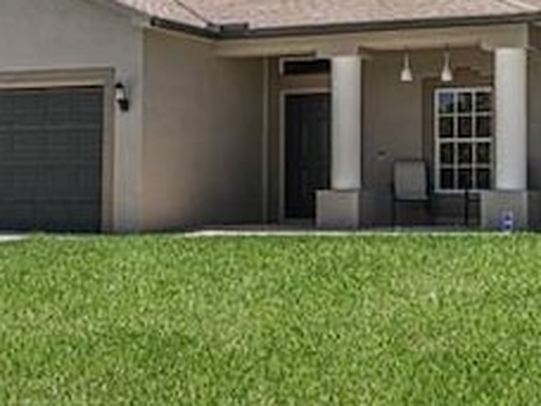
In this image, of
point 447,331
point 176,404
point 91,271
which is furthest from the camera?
point 91,271

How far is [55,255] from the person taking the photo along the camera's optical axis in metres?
12.9

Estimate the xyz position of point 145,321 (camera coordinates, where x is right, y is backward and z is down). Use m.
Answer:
(-0.92, -9.21, 0.88)

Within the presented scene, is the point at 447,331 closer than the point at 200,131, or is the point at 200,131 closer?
the point at 447,331

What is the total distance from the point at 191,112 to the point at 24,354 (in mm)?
10423

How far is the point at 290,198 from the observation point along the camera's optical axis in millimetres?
20345

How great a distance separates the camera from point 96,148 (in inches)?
708

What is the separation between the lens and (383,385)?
734cm

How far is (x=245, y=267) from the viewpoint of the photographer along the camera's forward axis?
37.9 feet

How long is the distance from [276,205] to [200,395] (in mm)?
13073

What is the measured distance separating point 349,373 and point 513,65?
405 inches

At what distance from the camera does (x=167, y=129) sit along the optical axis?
18.0 m

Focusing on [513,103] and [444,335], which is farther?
[513,103]

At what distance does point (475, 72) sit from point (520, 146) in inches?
82.7

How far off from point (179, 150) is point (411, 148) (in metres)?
3.66

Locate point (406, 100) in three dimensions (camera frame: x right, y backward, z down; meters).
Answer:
(2.12, -19.23, -1.59)

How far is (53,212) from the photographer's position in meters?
18.3

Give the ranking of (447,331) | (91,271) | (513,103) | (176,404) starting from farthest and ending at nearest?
(513,103) > (91,271) > (447,331) > (176,404)

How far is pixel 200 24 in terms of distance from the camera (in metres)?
18.2

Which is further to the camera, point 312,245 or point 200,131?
point 200,131

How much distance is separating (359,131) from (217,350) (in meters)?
10.4

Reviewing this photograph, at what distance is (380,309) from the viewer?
364 inches

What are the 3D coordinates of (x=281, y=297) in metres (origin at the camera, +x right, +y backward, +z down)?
(0.09, -9.89, 0.75)
